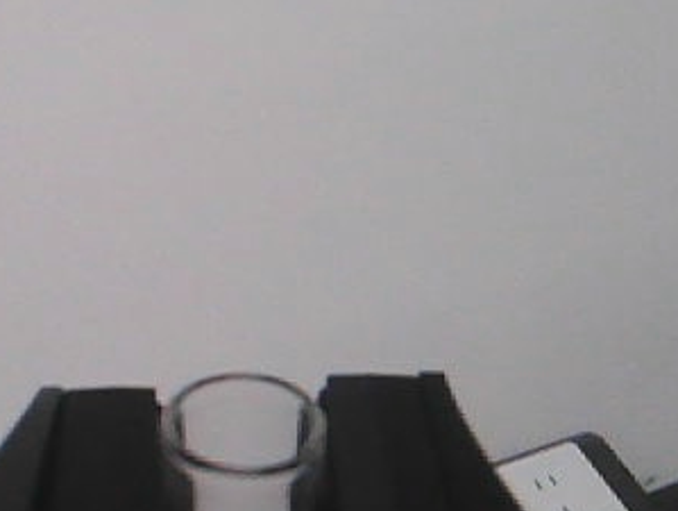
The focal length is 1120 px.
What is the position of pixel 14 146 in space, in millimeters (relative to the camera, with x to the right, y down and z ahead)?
(-190, -64, 642)

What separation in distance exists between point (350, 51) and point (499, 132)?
5.36 inches

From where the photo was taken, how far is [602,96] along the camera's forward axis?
2.779ft

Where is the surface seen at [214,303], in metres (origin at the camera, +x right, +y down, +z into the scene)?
(-0.081, 0.031, 0.725)

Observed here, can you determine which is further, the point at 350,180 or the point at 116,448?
the point at 350,180

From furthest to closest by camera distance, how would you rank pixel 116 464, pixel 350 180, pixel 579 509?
pixel 579 509 > pixel 350 180 > pixel 116 464

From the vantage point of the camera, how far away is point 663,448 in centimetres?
94.2

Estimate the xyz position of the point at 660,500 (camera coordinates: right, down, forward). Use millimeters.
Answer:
(251, 191, 925)

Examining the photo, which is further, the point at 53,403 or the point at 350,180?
the point at 350,180

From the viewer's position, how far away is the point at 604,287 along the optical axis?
0.88m

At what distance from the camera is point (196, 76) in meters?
0.69

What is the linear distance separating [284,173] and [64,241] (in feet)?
0.50

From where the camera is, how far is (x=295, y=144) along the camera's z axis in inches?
28.81

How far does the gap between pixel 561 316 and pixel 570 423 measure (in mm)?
86

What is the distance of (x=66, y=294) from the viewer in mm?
675

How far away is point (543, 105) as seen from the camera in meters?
0.82

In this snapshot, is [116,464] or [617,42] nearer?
[116,464]

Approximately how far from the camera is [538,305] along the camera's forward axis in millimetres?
854

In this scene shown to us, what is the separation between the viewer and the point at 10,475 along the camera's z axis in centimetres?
10.1

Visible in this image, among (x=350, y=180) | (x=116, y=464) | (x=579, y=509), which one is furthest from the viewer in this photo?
(x=579, y=509)

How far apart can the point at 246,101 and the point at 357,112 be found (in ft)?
0.27

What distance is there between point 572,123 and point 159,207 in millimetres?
325

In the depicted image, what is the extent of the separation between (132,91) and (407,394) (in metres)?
0.58
